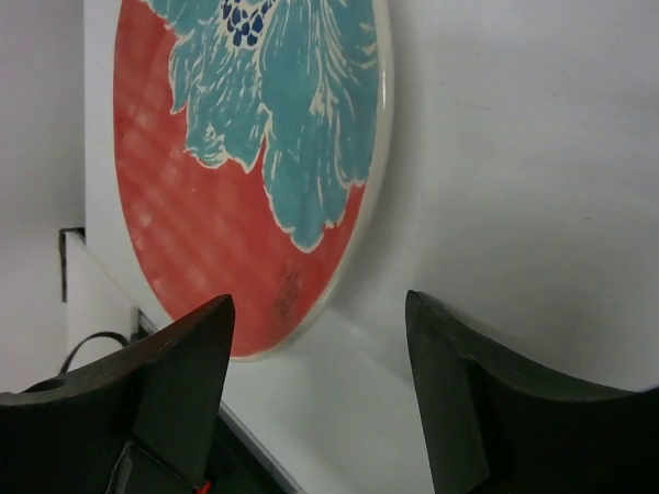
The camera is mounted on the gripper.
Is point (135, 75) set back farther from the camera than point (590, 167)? Yes.
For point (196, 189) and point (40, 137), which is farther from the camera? Point (40, 137).
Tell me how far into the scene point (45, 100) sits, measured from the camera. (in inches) 16.0 in.
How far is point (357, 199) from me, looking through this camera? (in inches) 5.7 in.
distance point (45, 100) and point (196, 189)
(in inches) 11.2 in.
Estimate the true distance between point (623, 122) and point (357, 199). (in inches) 3.0 in.
